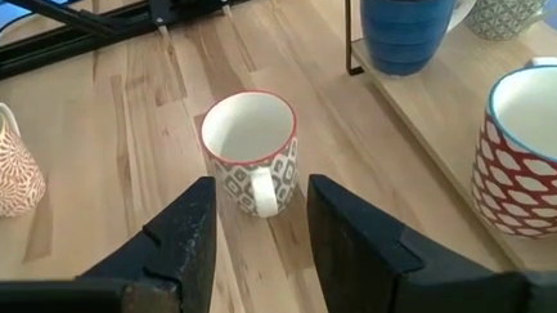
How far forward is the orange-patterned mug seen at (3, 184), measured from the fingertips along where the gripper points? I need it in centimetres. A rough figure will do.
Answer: 29 centimeters
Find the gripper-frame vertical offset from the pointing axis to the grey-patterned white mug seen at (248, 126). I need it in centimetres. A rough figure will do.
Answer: 9 centimeters down
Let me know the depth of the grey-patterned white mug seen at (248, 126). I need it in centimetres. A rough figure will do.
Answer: 40 centimeters
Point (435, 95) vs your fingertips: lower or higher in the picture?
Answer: higher
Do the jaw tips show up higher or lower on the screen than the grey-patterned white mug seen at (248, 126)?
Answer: lower
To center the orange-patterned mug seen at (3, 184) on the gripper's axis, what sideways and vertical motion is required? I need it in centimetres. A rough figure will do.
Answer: 24 centimeters to the left, 16 centimeters down
